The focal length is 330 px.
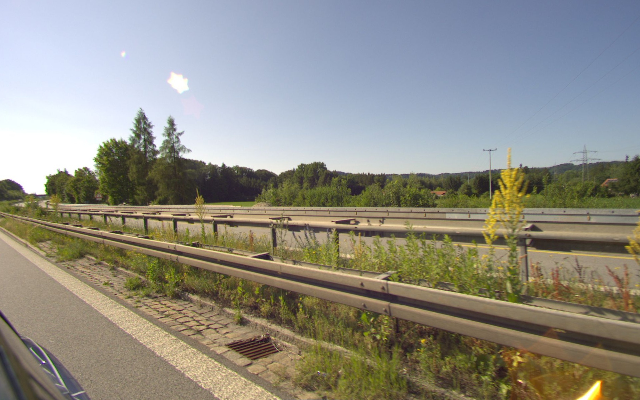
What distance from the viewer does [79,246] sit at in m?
9.69

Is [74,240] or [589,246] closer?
[589,246]

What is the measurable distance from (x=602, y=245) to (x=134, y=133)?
5798cm

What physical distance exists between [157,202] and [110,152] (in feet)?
56.6

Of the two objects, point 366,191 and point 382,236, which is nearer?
point 382,236

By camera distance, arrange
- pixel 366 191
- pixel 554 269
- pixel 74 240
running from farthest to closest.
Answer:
pixel 366 191, pixel 74 240, pixel 554 269

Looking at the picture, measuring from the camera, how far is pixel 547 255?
3336 millimetres

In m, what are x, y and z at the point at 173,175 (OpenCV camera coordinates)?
(-19.82, -3.15, 46.39)

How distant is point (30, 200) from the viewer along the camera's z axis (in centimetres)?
2474

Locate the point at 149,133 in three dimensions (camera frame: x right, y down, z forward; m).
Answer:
(-26.17, -10.01, 52.52)

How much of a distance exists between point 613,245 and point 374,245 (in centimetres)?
477

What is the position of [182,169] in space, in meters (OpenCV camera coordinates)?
(-18.38, -3.93, 45.96)

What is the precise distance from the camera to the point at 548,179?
16.3 meters

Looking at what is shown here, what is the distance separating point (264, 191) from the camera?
30.0m

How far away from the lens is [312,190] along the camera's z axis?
2439cm

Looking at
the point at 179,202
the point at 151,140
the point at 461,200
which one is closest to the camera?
the point at 461,200

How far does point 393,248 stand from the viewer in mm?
7100

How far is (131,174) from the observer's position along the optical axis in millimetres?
49839

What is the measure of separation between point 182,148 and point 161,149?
8.94 ft

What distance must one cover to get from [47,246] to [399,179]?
16963 mm

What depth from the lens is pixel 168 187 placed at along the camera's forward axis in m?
45.0

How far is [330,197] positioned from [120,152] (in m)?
48.4

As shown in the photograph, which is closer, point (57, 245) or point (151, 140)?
point (57, 245)
